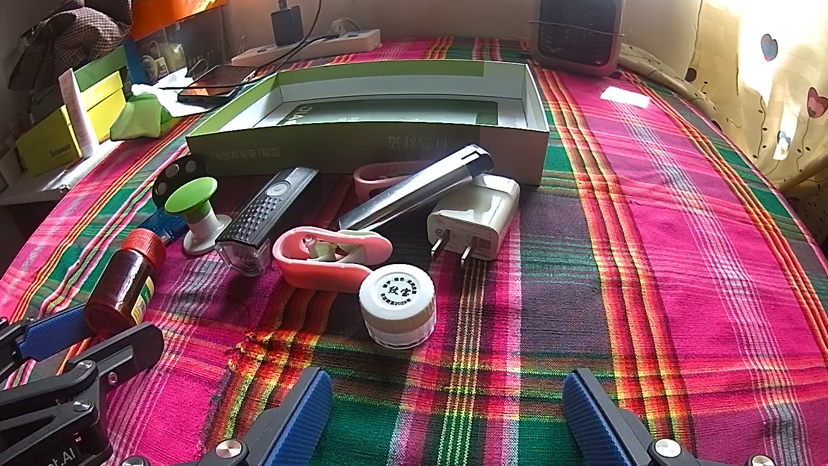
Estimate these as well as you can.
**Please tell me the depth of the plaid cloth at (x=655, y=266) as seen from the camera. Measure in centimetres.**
16.2 centimetres

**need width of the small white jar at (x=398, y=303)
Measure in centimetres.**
2.6 centimetres

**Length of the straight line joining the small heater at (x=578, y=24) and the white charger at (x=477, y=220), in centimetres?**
37.9 centimetres

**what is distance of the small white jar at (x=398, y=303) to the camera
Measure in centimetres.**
12.5 centimetres

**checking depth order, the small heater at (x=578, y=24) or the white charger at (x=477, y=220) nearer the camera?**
the white charger

